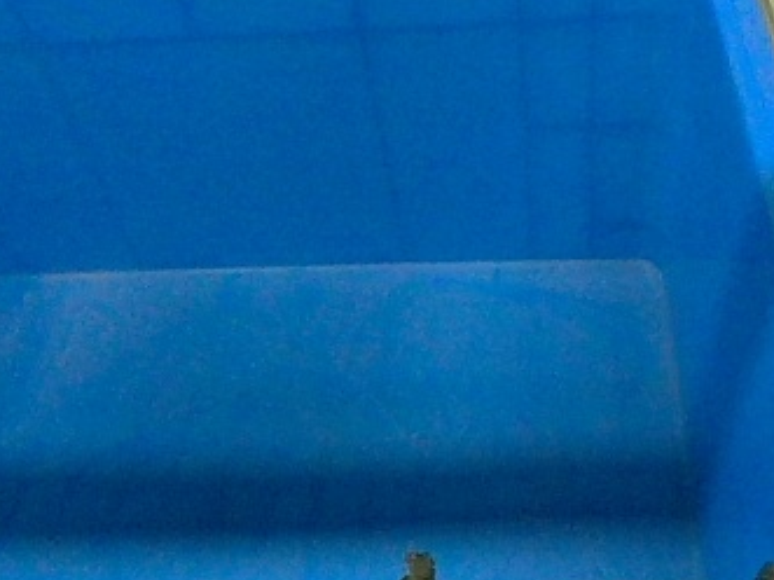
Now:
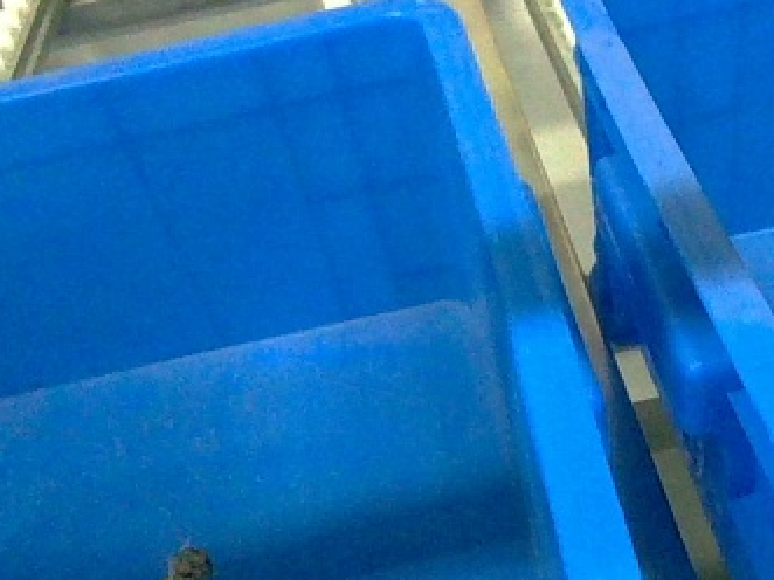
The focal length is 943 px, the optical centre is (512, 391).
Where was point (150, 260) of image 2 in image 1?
[355, 159]
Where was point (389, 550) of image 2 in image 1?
[542, 501]
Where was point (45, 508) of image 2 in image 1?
[203, 387]
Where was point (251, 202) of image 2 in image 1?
[470, 118]
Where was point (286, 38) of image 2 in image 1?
out of view
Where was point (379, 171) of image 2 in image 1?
[608, 110]
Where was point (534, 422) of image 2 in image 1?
out of view
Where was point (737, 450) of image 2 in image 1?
out of view
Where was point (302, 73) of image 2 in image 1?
out of view
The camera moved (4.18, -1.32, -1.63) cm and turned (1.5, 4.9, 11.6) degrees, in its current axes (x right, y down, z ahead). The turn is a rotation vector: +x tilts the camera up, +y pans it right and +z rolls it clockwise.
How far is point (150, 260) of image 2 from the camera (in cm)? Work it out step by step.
In image 1: (355, 159)
Lens distortion: small
Corrected for the turn = (355, 159) rotated by (-1.5, -4.9, -11.6) degrees = (230, 225)
Disparity in x = 230 − 150 = 80 px
Pixels from centre = 230 − 512 = -282 px
Depth = (focal length × move right − pixels from centre × move ahead) / disparity = (943 × 4.18 − (-282) × (-1.63)) / 80 = (3941.74 − 459.66) / 80 = 3482.08 / 80 = 43.5 cm
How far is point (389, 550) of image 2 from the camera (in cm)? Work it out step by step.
In image 1: (542, 501)
Lens distortion: small
Corrected for the turn = (542, 501) rotated by (-1.5, -4.9, -11.6) degrees = (486, 526)
Disparity in x = 486 − 389 = 97 px
Pixels from centre = 486 − 512 = -26 px
Depth = (focal length × move right − pixels from centre × move ahead) / disparity = (943 × 4.18 − (-26) × (-1.63)) / 97 = (3941.74 − 42.38) / 97 = 3899.36 / 97 = 40.2 cm
